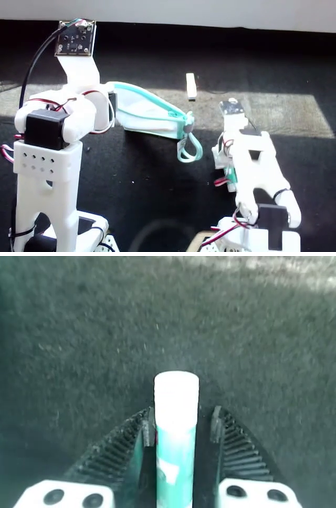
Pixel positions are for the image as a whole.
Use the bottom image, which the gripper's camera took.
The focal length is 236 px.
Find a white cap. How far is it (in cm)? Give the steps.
Location: (177, 393)
Opposite edges: (154, 401), (198, 401)
Apparent span = 198 − 154 = 44 px
Physical span ≈ 2.1 cm
Depth = focal length × physical span ÷ apparent span = 236 × 2.1 ÷ 44 = 11.3 cm
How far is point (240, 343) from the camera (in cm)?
11.6
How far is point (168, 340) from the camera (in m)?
0.115
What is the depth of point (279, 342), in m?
0.116
